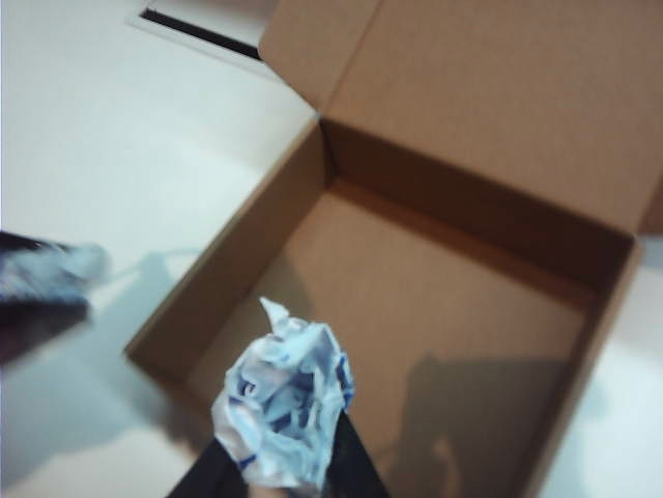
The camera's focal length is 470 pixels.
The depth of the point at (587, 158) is 26 centimeters.
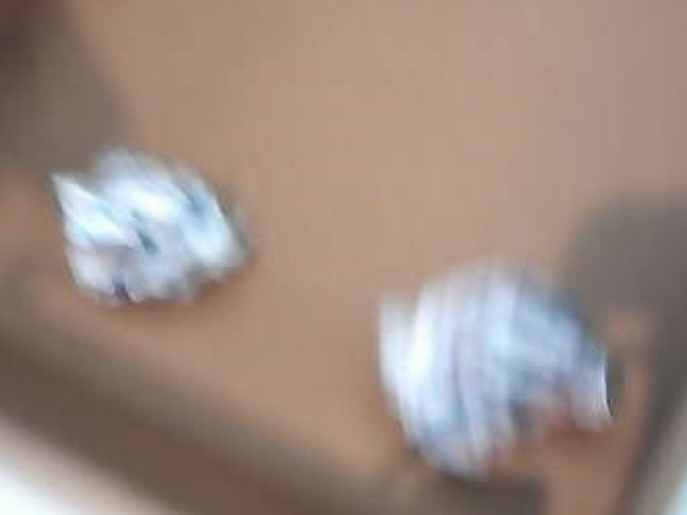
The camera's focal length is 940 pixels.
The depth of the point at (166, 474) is 23 centimeters.
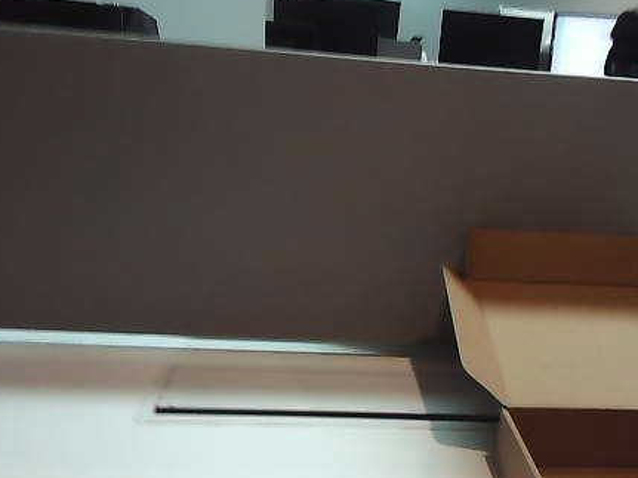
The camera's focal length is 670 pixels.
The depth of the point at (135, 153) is 74 centimeters.
